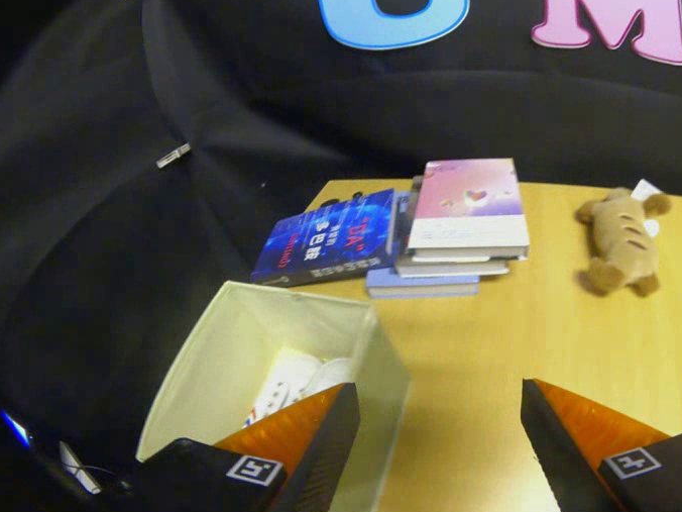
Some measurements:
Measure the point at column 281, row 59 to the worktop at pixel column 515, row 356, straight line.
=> Around 81.7 centimetres.
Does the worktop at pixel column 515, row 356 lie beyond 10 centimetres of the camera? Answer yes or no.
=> Yes
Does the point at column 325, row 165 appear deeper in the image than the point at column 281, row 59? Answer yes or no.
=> Yes
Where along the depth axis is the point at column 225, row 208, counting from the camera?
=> Close to 96.9 centimetres.
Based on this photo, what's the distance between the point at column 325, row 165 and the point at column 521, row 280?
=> Around 62.7 centimetres.
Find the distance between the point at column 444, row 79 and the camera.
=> Its depth is about 55.1 centimetres.
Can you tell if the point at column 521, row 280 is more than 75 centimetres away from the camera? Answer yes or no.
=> No
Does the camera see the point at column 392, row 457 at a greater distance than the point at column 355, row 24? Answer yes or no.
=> No
